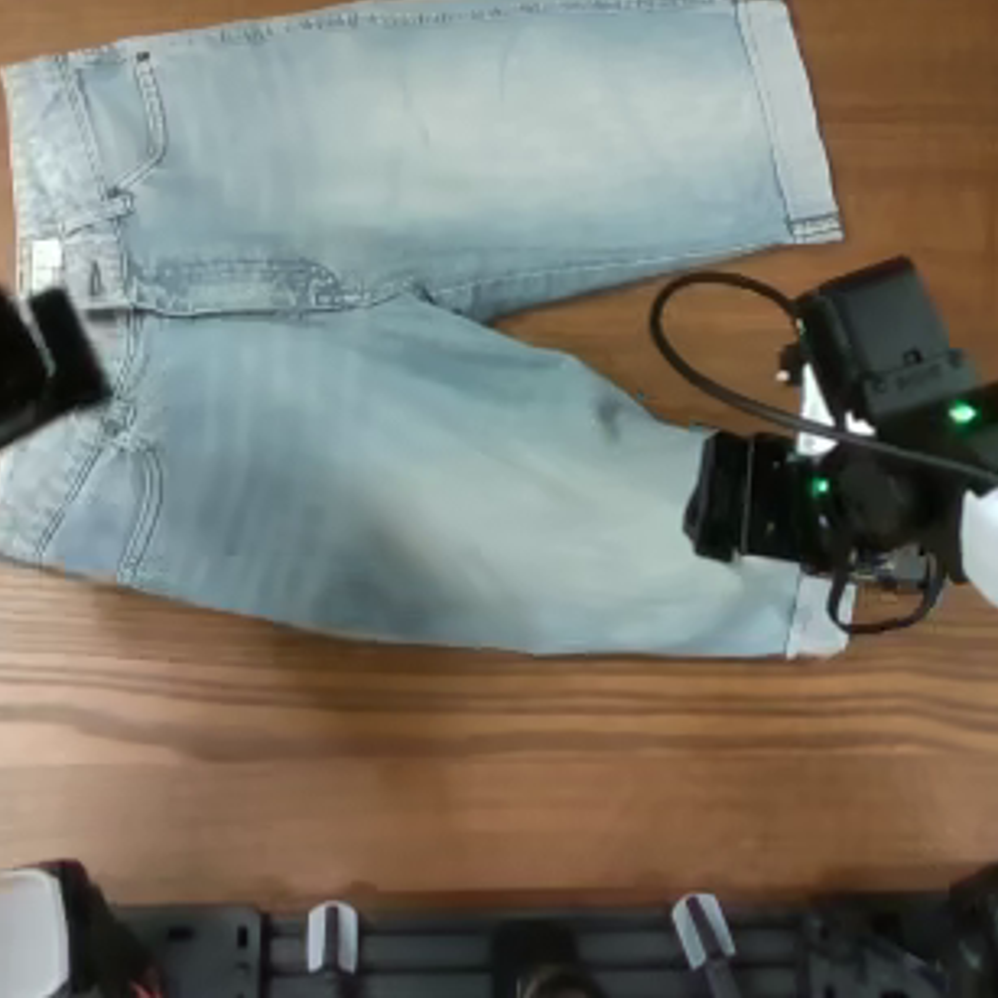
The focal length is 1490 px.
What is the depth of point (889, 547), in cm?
71.7
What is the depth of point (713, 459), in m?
0.776
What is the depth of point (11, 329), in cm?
68.6
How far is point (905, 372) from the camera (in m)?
0.653
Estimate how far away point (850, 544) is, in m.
0.724
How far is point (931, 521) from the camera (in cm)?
60.7
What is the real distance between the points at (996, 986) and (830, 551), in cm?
21.9
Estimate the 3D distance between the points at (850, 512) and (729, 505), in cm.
7.5
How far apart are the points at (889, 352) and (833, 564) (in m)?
0.146
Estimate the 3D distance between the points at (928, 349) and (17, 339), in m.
0.412
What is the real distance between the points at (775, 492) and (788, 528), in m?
0.019
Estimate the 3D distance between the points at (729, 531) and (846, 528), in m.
0.078
